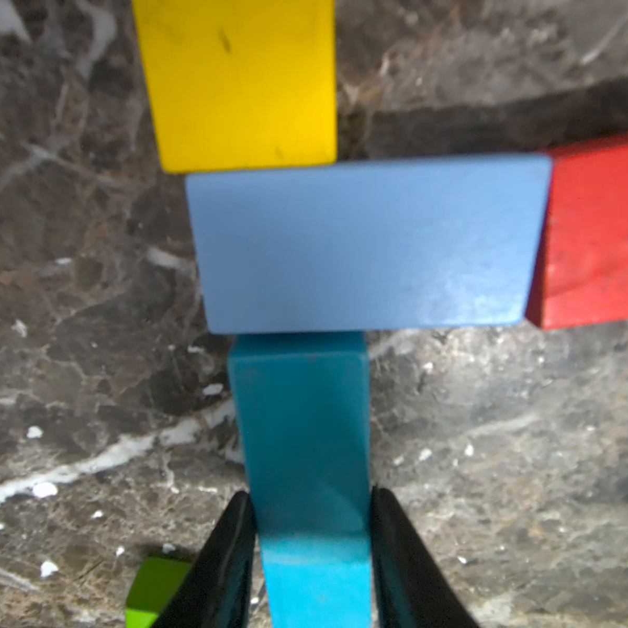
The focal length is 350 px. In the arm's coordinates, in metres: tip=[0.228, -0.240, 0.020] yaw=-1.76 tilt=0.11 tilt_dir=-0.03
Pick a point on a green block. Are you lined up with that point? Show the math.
Green block: at (156, 586)
Where the gripper would land: (307, 504)
Error right in the picture ~ -0.046 m
Error up in the picture ~ -0.032 m
Picture right, in the arm's axes = (cos(yaw), sin(yaw)) = (cos(-1.76), sin(-1.76)) = (-0.188, -0.982)
Picture up, in the arm's axes = (-sin(yaw), cos(yaw)) = (0.982, -0.188)
Move = error right * picture right + error up * picture up = -0.046 * (-0.188, -0.982) + (-0.032) * (0.982, -0.188) = (-0.023, 0.051) m
Target = tip + move = (0.228, -0.240) + (-0.023, 0.051) = (0.205, -0.189) m
Length of the move = sqrt((-0.023)**2 + 0.051**2) = 0.056 m
Lined up (within 0.02 m)? 0.056 >= 0.02, so no
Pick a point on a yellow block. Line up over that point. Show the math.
Yellow block: at (244, 81)
Where the gripper would land: (307, 504)
Error right in the picture ~ -0.008 m
Error up in the picture ~ 0.091 m
Picture right, in the arm's axes = (cos(yaw), sin(yaw)) = (cos(-1.76), sin(-1.76)) = (-0.188, -0.982)
Picture up, in the arm's axes = (-sin(yaw), cos(yaw)) = (0.982, -0.188)
Move = error right * picture right + error up * picture up = -0.008 * (-0.188, -0.982) + 0.091 * (0.982, -0.188) = (0.091, -0.009) m
Target = tip + move = (0.228, -0.240) + (0.091, -0.009) = (0.319, -0.249) m
Length of the move = sqrt(0.091**2 + (-0.009)**2) = 0.091 m
Lined up before moving (within 0.02 m)? 0.091 >= 0.02, so no
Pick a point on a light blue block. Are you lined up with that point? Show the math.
Light blue block: at (362, 244)
Where the gripper would land: (307, 504)
Error right in the picture ~ 0.010 m
Error up in the picture ~ 0.068 m
Picture right, in the arm's axes = (cos(yaw), sin(yaw)) = (cos(-1.76), sin(-1.76)) = (-0.188, -0.982)
Picture up, in the arm's axes = (-sin(yaw), cos(yaw)) = (0.982, -0.188)
Move = error right * picture right + error up * picture up = 0.010 * (-0.188, -0.982) + 0.068 * (0.982, -0.188) = (0.065, -0.023) m
Target = tip + move = (0.228, -0.240) + (0.065, -0.023) = (0.293, -0.263) m
Length of the move = sqrt(0.065**2 + (-0.023)**2) = 0.069 m
Lined up (within 0.02 m)? 0.069 >= 0.02, so no
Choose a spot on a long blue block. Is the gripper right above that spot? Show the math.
Long blue block: at (303, 434)
Where the gripper would land: (307, 504)
Error right in the picture ~ 0.000 m
Error up in the picture ~ 0.028 m
Picture right, in the arm's axes = (cos(yaw), sin(yaw)) = (cos(-1.76), sin(-1.76)) = (-0.188, -0.982)
Picture up, in the arm's axes = (-sin(yaw), cos(yaw)) = (0.982, -0.188)
Move = error right * picture right + error up * picture up = 0.000 * (-0.188, -0.982) + 0.028 * (0.982, -0.188) = (0.027, -0.005) m
Target = tip + move = (0.228, -0.240) + (0.027, -0.005) = (0.255, -0.245) m
Length of the move = sqrt(0.027**2 + (-0.005)**2) = 0.027 m
Lined up (within 0.02 m)? 0.027 >= 0.02, so no
